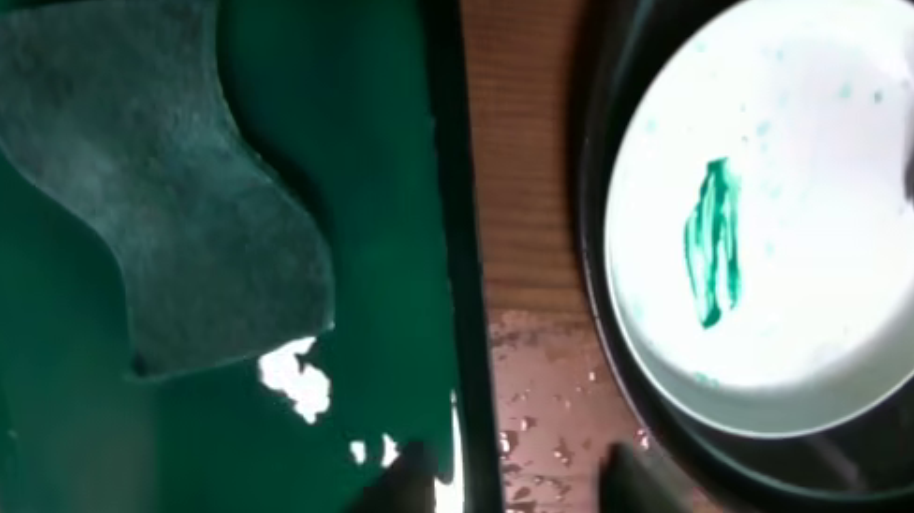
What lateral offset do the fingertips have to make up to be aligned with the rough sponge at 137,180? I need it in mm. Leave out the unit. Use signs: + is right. -114
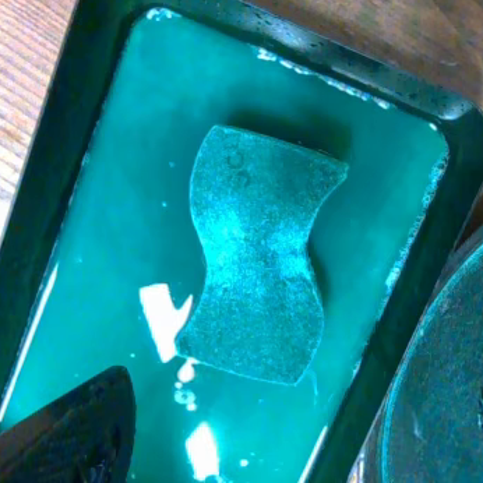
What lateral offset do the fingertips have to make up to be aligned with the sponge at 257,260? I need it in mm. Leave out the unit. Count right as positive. -24
